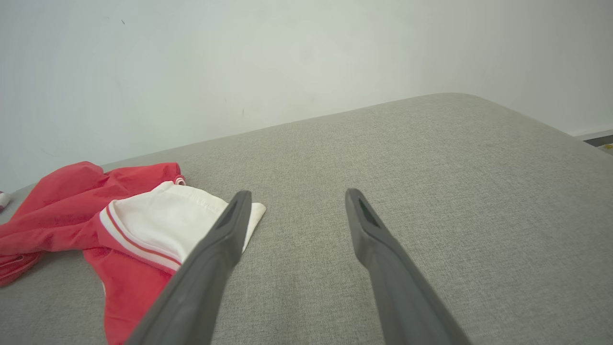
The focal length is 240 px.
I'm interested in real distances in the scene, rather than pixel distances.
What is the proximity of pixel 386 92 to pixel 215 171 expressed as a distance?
49.2cm

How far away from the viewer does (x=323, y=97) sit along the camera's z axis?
0.610 m

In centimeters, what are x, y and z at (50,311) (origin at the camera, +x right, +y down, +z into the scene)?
(-22.9, 10.8, 19.3)

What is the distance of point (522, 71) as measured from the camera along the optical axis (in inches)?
22.96

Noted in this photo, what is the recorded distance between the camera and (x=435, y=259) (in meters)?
0.176

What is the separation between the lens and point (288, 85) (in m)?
0.589

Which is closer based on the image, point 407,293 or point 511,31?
point 407,293

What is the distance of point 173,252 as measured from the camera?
0.599 feet

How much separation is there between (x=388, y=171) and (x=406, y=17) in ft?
1.538

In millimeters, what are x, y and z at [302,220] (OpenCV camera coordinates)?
(-5, 29, 225)

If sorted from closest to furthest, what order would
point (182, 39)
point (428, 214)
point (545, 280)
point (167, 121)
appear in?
point (545, 280) → point (428, 214) → point (182, 39) → point (167, 121)

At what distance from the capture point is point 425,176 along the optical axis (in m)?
0.244

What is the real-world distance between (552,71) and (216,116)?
2.946 ft

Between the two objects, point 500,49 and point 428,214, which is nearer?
point 428,214

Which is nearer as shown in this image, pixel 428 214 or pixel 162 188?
pixel 428 214

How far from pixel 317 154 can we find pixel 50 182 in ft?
1.032

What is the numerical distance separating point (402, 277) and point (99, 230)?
0.839 feet

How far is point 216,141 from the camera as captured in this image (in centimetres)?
45.0

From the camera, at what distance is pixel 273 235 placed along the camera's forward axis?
217mm

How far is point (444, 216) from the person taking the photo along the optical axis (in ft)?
0.662

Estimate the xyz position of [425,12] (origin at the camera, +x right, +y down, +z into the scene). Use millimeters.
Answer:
(263, -399, 512)

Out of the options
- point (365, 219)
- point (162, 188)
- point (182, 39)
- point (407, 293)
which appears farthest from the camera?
point (182, 39)

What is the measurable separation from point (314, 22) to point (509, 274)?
22.69 inches
